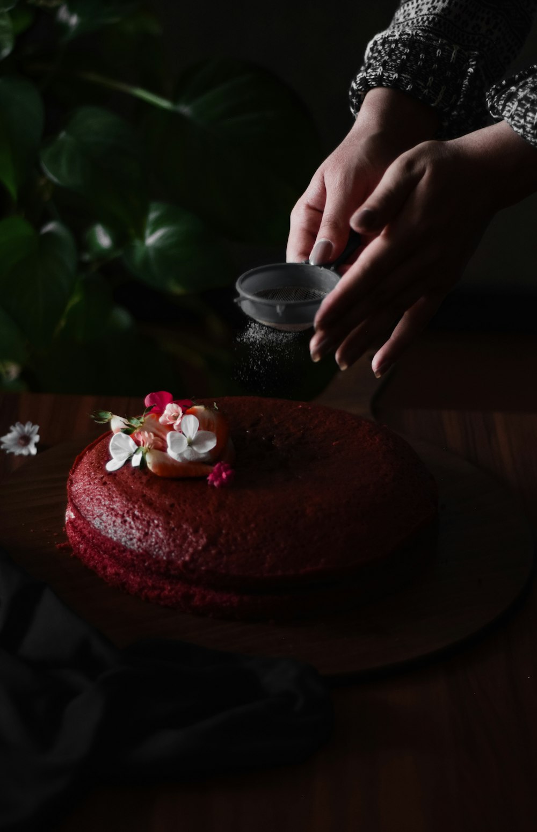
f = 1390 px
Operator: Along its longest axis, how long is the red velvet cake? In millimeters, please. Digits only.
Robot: 225
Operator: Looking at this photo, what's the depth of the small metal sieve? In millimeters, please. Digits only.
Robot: 884
